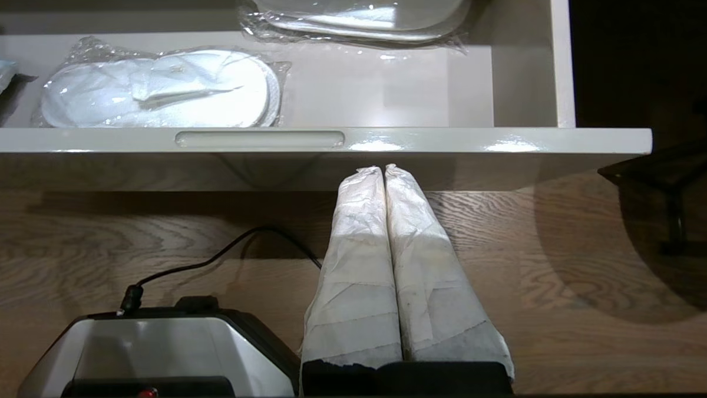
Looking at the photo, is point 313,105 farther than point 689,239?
No

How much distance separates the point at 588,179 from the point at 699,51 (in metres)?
0.413

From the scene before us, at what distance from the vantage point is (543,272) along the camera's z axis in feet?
2.708

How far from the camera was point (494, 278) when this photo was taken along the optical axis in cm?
82.5

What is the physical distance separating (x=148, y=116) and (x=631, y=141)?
0.485 metres

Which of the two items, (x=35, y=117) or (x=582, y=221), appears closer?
(x=35, y=117)

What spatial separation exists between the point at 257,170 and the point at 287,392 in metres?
0.399

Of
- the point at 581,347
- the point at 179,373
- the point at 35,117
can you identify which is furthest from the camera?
the point at 581,347

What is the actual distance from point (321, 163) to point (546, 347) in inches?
29.27

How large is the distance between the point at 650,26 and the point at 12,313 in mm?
1621

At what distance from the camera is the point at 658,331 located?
807mm

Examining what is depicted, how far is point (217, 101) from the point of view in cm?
44.8

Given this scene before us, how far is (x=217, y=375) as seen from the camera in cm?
56.9

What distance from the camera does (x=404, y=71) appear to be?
484mm

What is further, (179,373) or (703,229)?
(703,229)

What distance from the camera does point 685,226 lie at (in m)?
0.843

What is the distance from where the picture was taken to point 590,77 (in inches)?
34.74

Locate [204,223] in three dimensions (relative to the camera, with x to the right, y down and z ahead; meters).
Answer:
(-0.339, 0.055, 0.853)

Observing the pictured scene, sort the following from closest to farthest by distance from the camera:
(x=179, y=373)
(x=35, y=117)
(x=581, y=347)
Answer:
(x=35, y=117), (x=179, y=373), (x=581, y=347)

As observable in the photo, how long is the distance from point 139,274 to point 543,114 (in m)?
0.858

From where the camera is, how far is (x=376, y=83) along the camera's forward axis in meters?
0.483

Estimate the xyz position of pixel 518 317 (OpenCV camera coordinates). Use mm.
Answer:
(356, 256, 814)

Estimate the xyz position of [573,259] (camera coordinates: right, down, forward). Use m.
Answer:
(0.484, 0.132, 0.828)
